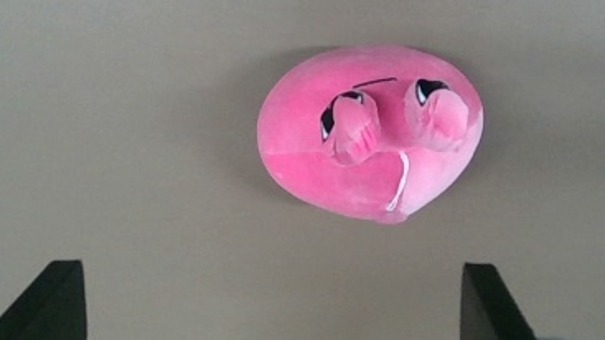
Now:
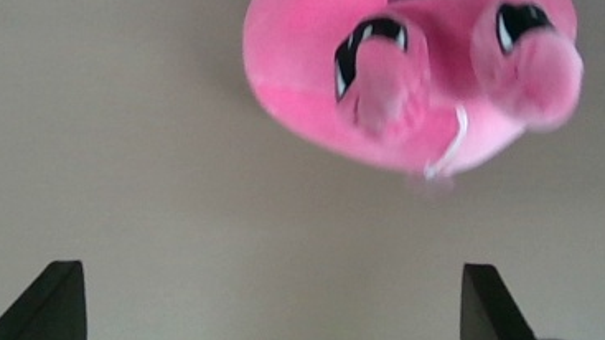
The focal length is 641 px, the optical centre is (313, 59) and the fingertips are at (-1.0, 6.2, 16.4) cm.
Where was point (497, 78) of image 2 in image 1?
[419, 123]
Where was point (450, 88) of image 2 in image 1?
[395, 139]
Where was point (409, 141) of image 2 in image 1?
[372, 176]
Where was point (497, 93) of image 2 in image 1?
[420, 132]
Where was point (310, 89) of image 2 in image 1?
[306, 151]
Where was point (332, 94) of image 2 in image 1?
[320, 146]
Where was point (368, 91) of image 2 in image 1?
[340, 128]
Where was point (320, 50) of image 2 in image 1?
[311, 121]
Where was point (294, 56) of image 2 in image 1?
[294, 129]
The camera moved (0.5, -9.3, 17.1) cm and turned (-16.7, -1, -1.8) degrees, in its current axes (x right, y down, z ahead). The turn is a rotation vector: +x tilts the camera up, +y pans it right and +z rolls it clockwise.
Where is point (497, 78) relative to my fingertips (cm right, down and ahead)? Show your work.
Same point in image 1: (419, 123)
Lens distortion: small
With the camera's turn undone = (419, 123) rotated by (16.7, 1, 1.8) degrees = (433, -62)
Shift in y = -62 - 78 = -140 px
Pixels from centre = -62 - 59 = -121 px
Depth = (focal length * move down - pixels from centre * move ahead) / shift = (641 * (-9.3) - (-121) * 17.1) / (-140) = (-5961.3 - (-2069.1)) / (-140) = -3892.2 / (-140) = 27.8 cm
Right of the camera = (x - centre x) * depth / focal length = (497 - 313) * 27.8 / 641 = 8.0 cm
Down from the camera = (y - centre y) * depth / focal length = (78 - 59) * 27.8 / 641 = 0.8 cm
Offset = (right, down, depth) - fingertips = (8.0, 0.8, 27.8) - (-1.0, 6.2, 16.4) = (9.0, -5.4, 11.4) cm
Would the fingertips close on that exact spot? no
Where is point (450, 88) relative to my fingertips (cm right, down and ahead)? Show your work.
Same point in image 1: (395, 139)
Lens distortion: small
With the camera's turn undone = (395, 139) rotated by (16.7, 1, 1.8) degrees = (407, -47)
Shift in y = -47 - 88 = -135 px
Pixels from centre = -47 - 59 = -106 px
Depth = (focal length * move down - pixels from centre * move ahead) / shift = (641 * (-9.3) - (-106) * 17.1) / (-135) = (-5961.3 - (-1812.6)) / (-135) = -4148.7 / (-135) = 30.7 cm
Right of the camera = (x - centre x) * depth / focal length = (450 - 313) * 30.7 / 641 = 6.6 cm
Down from the camera = (y - centre y) * depth / focal length = (88 - 59) * 30.7 / 641 = 1.4 cm
Offset = (right, down, depth) - fingertips = (6.6, 1.4, 30.7) - (-1.0, 6.2, 16.4) = (7.6, -4.8, 14.3) cm
Would the fingertips close on that exact spot? no
